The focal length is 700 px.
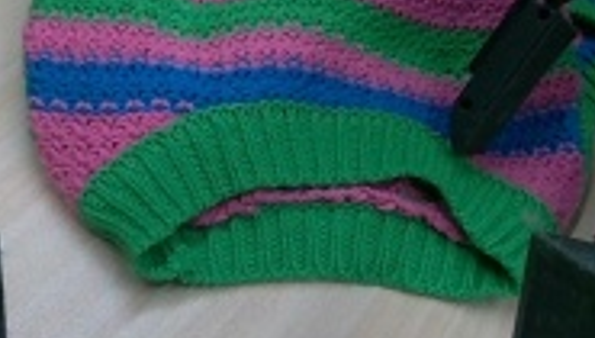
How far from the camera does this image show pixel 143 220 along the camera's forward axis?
16.2 cm

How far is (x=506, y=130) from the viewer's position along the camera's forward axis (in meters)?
0.209

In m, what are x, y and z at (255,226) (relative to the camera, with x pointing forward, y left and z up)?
(0.173, 0.011, -0.014)

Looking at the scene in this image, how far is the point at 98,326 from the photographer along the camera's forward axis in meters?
0.154

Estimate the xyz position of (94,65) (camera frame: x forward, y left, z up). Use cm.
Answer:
(17.9, 5.3, 2.7)

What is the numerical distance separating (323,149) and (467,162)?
43mm

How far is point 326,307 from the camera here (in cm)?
17.2

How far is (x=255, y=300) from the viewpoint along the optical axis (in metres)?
0.168

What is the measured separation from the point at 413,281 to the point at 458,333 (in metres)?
0.016

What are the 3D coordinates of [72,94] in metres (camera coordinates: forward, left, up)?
(0.174, 0.057, 0.019)

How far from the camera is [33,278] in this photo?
0.517 feet

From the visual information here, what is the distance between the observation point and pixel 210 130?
173 millimetres

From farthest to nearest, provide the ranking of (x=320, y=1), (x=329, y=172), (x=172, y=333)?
(x=320, y=1) > (x=329, y=172) > (x=172, y=333)

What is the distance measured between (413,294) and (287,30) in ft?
0.255

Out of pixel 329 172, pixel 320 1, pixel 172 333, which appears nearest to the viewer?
pixel 172 333

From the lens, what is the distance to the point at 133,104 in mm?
174

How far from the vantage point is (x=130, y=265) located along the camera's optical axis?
0.165 metres

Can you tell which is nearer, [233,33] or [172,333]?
[172,333]

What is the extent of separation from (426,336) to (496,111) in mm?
62

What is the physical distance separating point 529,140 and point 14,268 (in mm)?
144

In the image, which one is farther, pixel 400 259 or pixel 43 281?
pixel 400 259

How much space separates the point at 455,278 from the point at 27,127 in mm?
120
